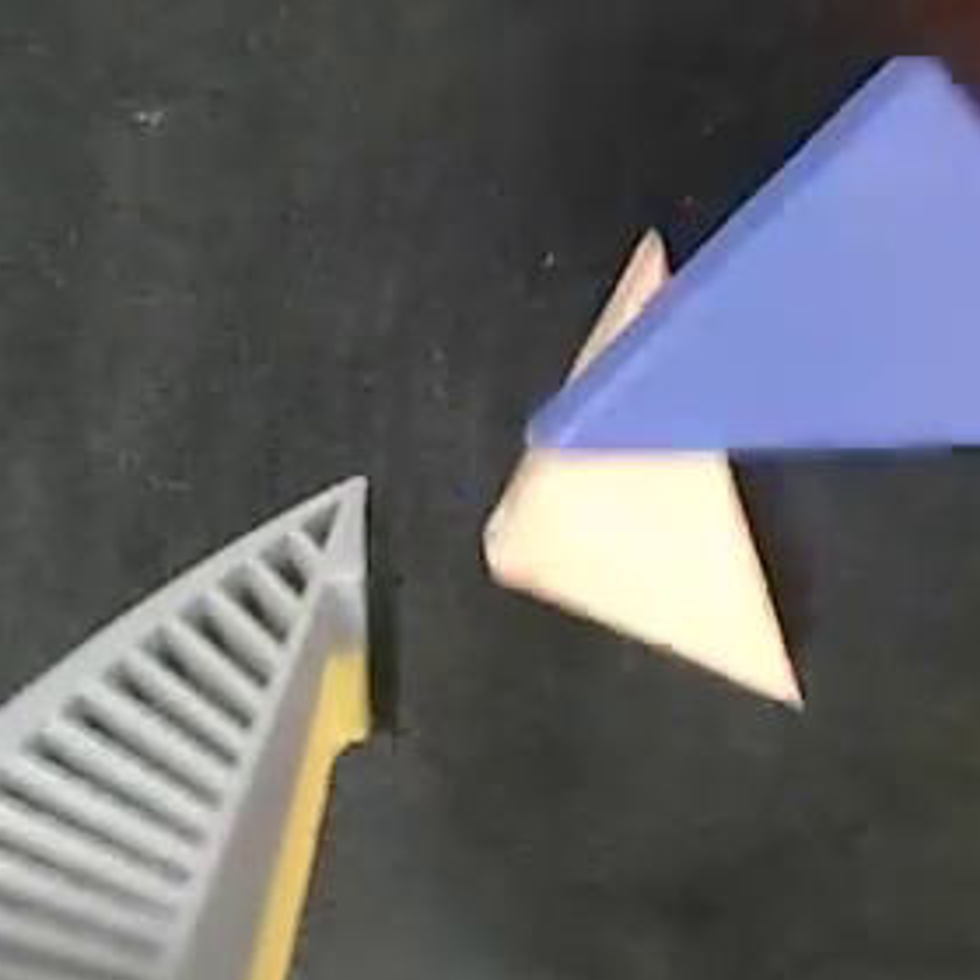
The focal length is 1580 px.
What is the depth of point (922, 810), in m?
0.173
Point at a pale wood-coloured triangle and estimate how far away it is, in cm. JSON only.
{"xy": [631, 544], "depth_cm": 15.3}
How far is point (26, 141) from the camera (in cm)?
15.0
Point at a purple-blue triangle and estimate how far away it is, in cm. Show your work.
Position in the image: (897, 299)
Opposite edges: (865, 86), (877, 447)
Size in pixels = √((877 − 865)² + (447 − 86)²) = 361 px
Real size ≈ 3.3 cm
Depth = focal length × real size / size in pixels = 1580 × 3.3 / 361 = 14.4 cm
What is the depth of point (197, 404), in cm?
15.9
